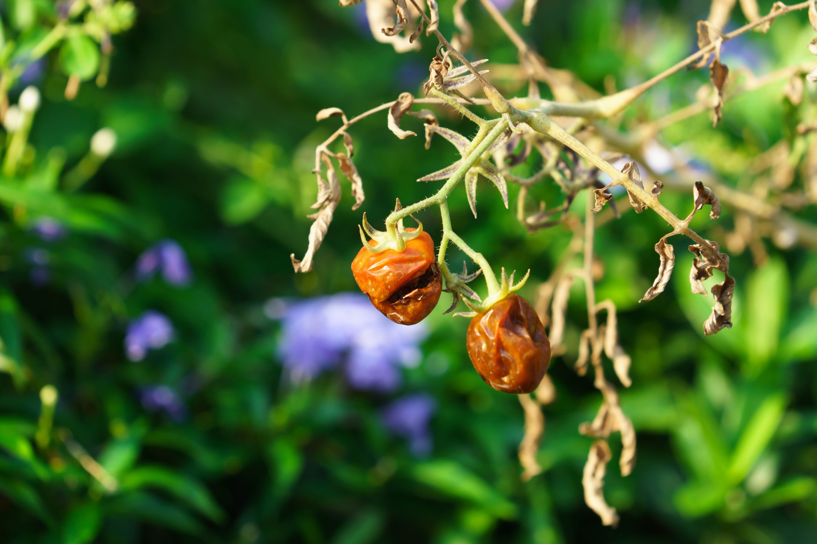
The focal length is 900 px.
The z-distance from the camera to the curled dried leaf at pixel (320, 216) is 224mm.
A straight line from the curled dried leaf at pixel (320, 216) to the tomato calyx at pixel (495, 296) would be 48mm long.
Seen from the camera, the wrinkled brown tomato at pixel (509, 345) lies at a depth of 220mm.
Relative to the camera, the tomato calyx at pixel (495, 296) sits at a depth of 224mm.
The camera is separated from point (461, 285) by 219mm.
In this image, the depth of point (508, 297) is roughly 223mm.
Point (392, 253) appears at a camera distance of 218mm.
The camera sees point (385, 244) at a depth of 221mm.
